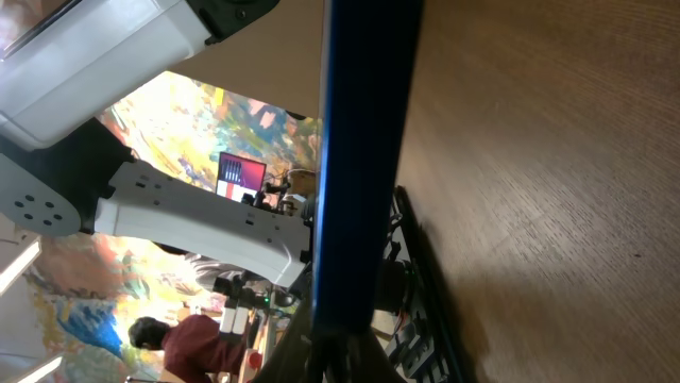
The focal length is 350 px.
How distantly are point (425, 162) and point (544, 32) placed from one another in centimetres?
22.5

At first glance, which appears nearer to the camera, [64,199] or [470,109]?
[64,199]

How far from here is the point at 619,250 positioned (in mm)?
221

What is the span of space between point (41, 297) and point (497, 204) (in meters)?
4.20

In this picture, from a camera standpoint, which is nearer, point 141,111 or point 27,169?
point 27,169

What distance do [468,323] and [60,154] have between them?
0.40 m

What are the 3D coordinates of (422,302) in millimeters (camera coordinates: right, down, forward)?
(96, 126, 389)

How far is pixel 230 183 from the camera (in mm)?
2579

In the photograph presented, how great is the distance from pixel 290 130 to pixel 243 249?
2.25m

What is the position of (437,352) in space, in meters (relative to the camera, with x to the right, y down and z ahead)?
(0.019, 0.030, 0.064)

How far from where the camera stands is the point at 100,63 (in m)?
0.23

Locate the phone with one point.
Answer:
(361, 160)

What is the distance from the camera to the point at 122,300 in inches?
129.54

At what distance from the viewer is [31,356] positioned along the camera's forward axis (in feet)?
11.27

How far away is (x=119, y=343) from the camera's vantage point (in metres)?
3.51

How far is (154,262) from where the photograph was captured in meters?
3.12

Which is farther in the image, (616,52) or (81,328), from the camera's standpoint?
(81,328)

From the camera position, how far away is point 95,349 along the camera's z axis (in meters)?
3.52
